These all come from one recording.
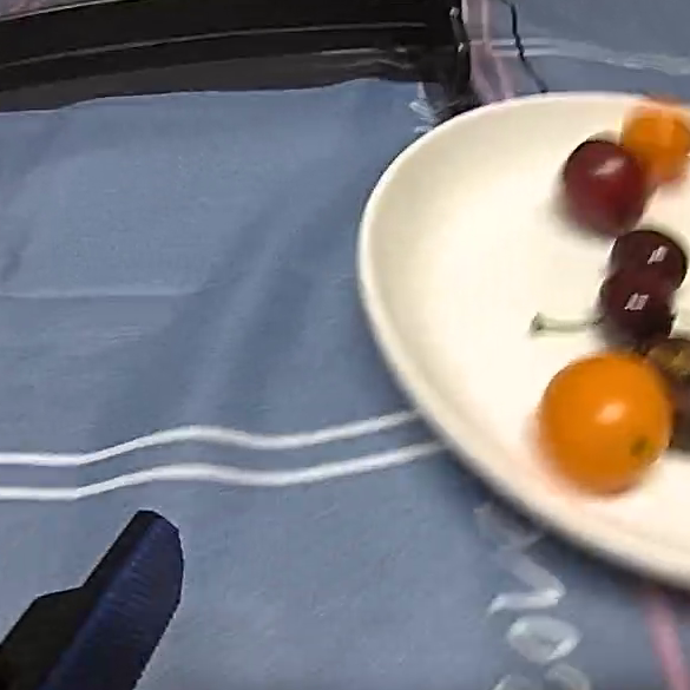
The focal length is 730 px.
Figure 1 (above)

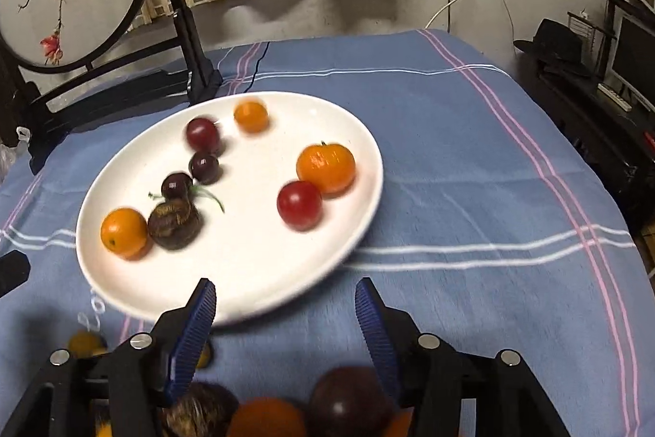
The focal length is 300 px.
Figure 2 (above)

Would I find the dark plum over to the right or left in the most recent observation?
left
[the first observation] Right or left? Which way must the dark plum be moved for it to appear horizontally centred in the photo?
left
